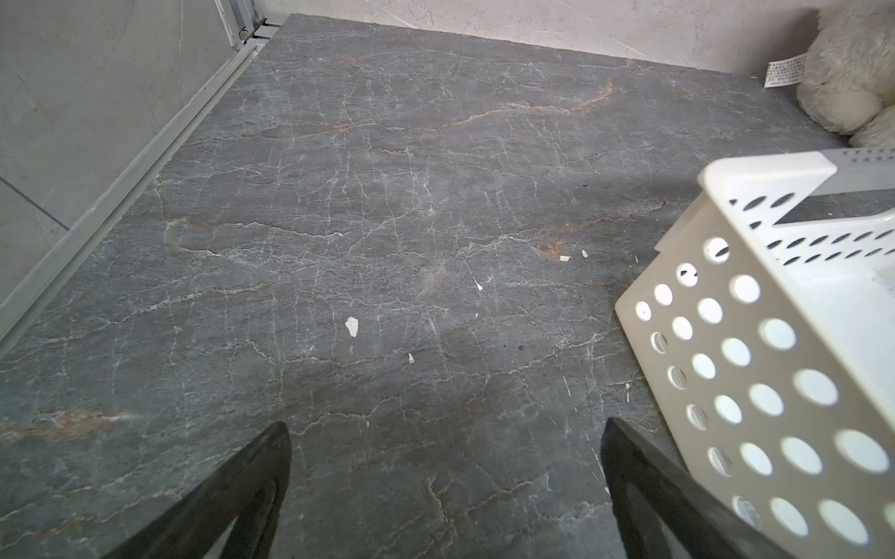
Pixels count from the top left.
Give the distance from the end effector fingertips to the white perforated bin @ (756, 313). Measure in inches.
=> Close to 4.1 inches.
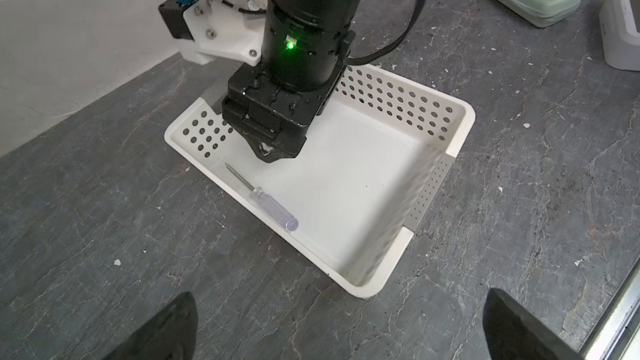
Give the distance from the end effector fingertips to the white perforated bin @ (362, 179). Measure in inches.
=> Close to 10.6 inches.
